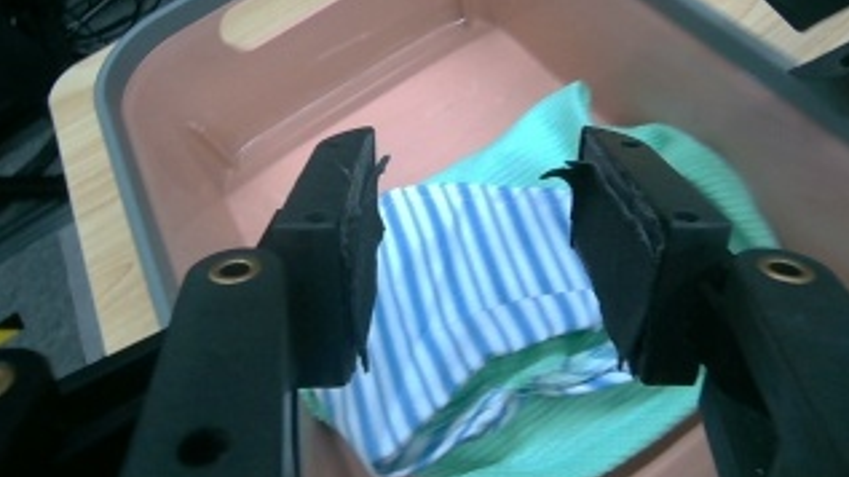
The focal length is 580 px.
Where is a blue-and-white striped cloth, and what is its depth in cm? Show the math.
Position in the image: (486, 290)
Endpoints: (405, 189), (484, 431)
Size in the image = sqrt((484 - 405)^2 + (431 - 189)^2) = 255 px
Real size ≈ 9.8 cm
Distance = focal length * real size / size in the image = 580 * 9.8 / 255 = 22.3 cm
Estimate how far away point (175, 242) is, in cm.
20.6
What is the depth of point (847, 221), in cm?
17.4
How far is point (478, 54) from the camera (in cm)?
31.4
